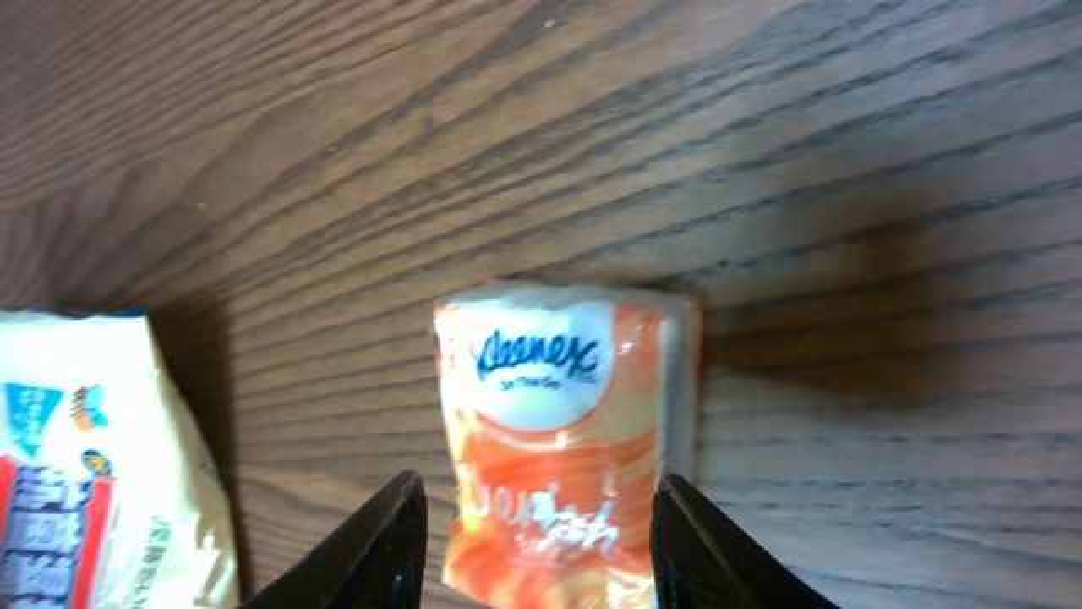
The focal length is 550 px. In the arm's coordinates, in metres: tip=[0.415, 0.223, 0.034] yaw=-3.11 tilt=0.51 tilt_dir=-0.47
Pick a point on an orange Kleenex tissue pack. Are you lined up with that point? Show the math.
Orange Kleenex tissue pack: at (568, 357)
Spot straight below the gripper: (564, 470)
Offset right in the picture ≈ 0.000 m
Offset up in the picture ≈ 0.023 m
Picture right, in the arm's axes = (cos(yaw), sin(yaw)) = (cos(-3.11), sin(-3.11)) = (-1.000, -0.032)
Picture up, in the arm's axes = (-sin(yaw), cos(yaw)) = (0.032, -1.000)
Move = offset right × picture right + offset up × picture up = 0.000 × (-1.000, -0.032) + 0.023 × (0.032, -1.000) = (0.001, -0.023) m
New position = tip + move = (0.415, 0.223) + (0.001, -0.023) = (0.416, 0.200) m
Length of the move = √(0.001² + (-0.023)²) = 0.023 m
Lined up (within 0.02 m)? 0.023 ≥ 0.02, so no
